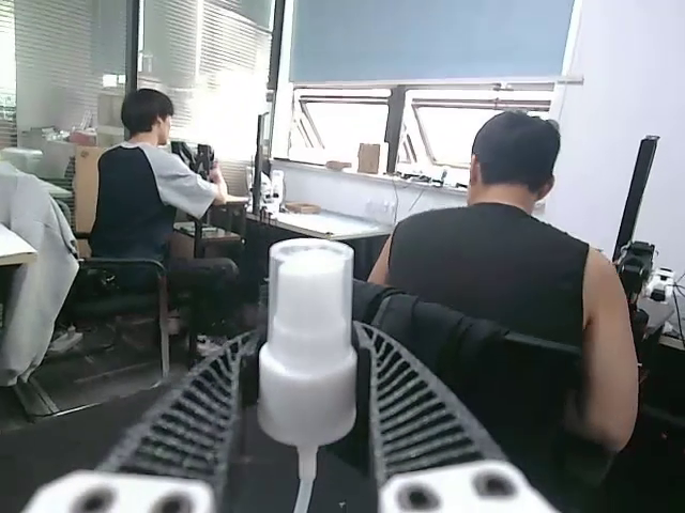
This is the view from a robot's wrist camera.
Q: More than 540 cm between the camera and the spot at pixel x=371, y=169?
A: no
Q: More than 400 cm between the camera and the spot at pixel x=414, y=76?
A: no
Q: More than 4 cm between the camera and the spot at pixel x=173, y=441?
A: yes
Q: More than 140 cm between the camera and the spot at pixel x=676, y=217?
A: yes
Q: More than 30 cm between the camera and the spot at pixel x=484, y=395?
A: yes
